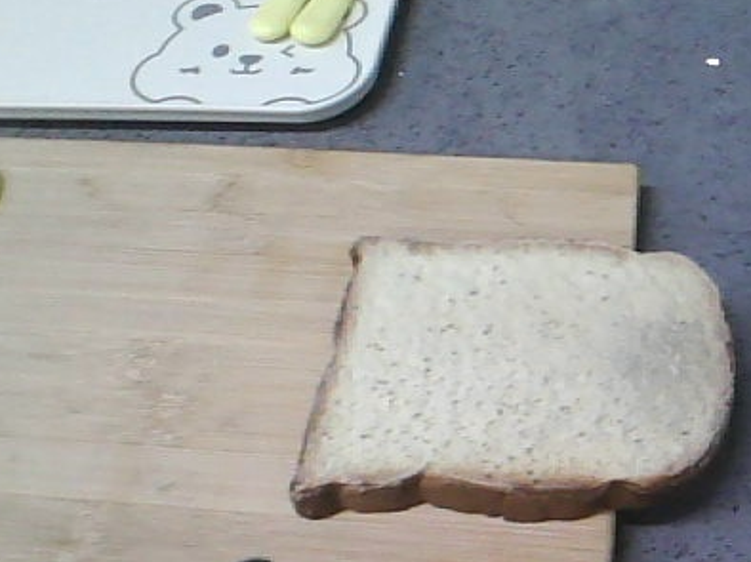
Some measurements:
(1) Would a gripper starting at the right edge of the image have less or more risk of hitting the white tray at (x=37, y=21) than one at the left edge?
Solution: less
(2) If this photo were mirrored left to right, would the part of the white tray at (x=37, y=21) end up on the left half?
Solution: no
